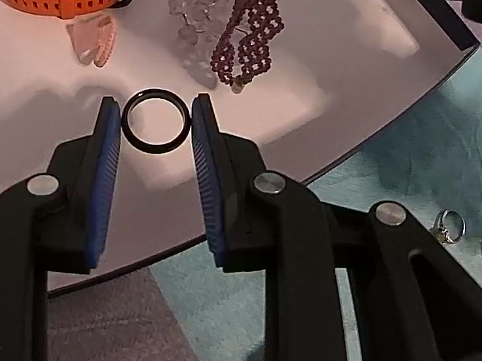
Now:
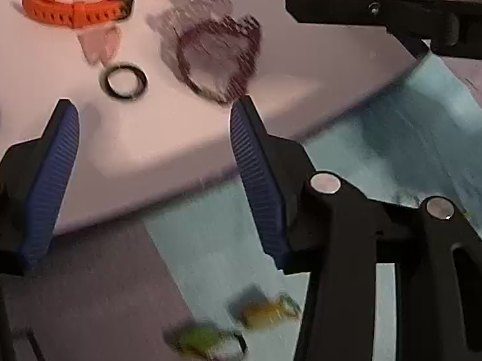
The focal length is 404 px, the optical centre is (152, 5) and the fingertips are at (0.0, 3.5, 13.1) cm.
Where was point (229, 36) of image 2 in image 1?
[248, 24]
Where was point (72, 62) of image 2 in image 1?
[60, 61]
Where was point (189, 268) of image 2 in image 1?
[200, 317]
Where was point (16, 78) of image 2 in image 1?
out of view
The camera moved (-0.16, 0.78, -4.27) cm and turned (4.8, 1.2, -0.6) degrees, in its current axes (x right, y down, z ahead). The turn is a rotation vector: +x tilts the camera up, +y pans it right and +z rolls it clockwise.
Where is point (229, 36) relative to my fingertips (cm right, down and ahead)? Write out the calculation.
In image 1: (248, 24)
Lens distortion: small
Without the rotation = (248, 24) rotated by (-4.8, -1.2, 0.6) degrees = (239, 59)
Disparity in y = 59 − 36 = 23 px
Pixels from centre = 59 − 5 = 54 px
Depth = (focal length × move down − pixels from centre × move ahead) / disparity = (404 × 0.78 − 54 × (-4.27)) / 23 = (315.12 − (-230.58)) / 23 = 545.7 / 23 = 23.7 cm
Right of the camera = (x − centre x) × depth / focal length = (229 − 152) × 23.7 / 404 = 4.5 cm
Down from the camera = (y − centre y) × depth / focal length = (36 − 5) × 23.7 / 404 = 1.8 cm
Offset = (right, down, depth) − fingertips = (4.5, 1.8, 23.7) − (0.0, 3.5, 13.1) = (4.5, -1.7, 10.6) cm
Between the fingers? no
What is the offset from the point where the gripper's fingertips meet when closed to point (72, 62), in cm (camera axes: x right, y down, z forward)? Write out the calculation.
In image 1: (60, 61)
Lens distortion: small
Without the rotation = (60, 61) rotated by (-4.8, -1.2, 0.6) degrees = (49, 95)
Disparity in y = 95 − 62 = 33 px
Pixels from centre = 95 − 5 = 90 px
Depth = (focal length × move down − pixels from centre × move ahead) / disparity = (404 × 0.78 − 90 × (-4.27)) / 33 = (315.12 − (-384.3)) / 33 = 699.42 / 33 = 21.2 cm
Right of the camera = (x − centre x) × depth / focal length = (72 − 152) × 21.2 / 404 = -4.2 cm
Down from the camera = (y − centre y) × depth / focal length = (62 − 5) × 21.2 / 404 = 3.0 cm
Offset = (right, down, depth) − fingertips = (-4.2, 3.0, 21.2) − (0.0, 3.5, 13.1) = (-4.2, -0.5, 8.1) cm
Between the fingers? no
